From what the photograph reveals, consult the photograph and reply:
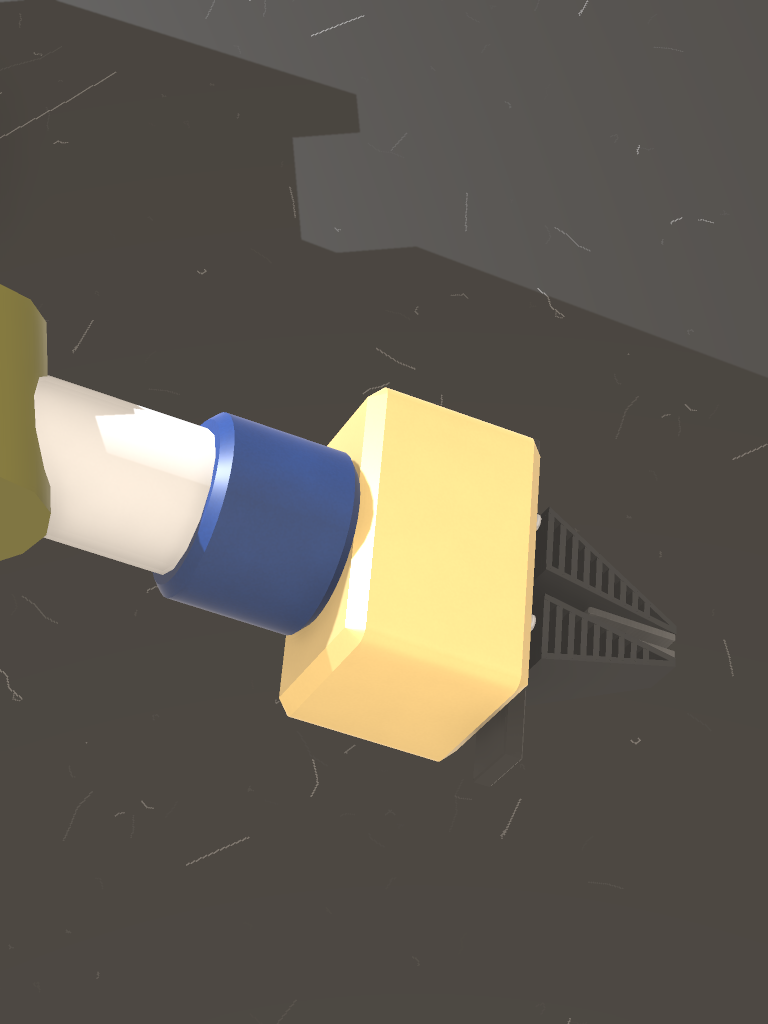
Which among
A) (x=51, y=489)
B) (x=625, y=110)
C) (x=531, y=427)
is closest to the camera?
(x=51, y=489)

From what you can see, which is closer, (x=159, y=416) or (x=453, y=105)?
(x=159, y=416)

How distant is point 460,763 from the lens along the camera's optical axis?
1012 mm

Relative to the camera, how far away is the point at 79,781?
3.316 ft

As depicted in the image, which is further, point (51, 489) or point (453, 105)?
point (453, 105)

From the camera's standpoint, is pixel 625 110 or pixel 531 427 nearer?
pixel 531 427

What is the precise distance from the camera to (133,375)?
1.09 meters

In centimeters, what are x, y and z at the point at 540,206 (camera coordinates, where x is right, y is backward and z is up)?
(6.3, -112.7, 12.4)

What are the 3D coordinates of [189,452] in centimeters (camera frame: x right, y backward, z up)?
(-5.3, -75.4, 1.6)

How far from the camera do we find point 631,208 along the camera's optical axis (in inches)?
44.33

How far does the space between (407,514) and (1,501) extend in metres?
0.12

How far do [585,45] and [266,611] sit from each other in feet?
1.55

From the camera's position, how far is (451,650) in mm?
754

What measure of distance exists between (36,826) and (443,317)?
0.26m

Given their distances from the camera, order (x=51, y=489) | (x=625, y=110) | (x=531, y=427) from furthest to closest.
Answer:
1. (x=625, y=110)
2. (x=531, y=427)
3. (x=51, y=489)

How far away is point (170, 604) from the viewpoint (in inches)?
41.11

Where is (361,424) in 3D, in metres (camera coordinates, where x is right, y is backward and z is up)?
(-0.006, -0.788, 0.025)

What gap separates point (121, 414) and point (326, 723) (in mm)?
106

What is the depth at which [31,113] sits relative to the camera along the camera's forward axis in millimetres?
1152

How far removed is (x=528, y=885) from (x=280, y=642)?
0.13 m

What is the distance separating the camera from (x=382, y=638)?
0.75 metres

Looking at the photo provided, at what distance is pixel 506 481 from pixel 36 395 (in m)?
0.14

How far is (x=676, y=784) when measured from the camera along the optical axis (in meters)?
1.01
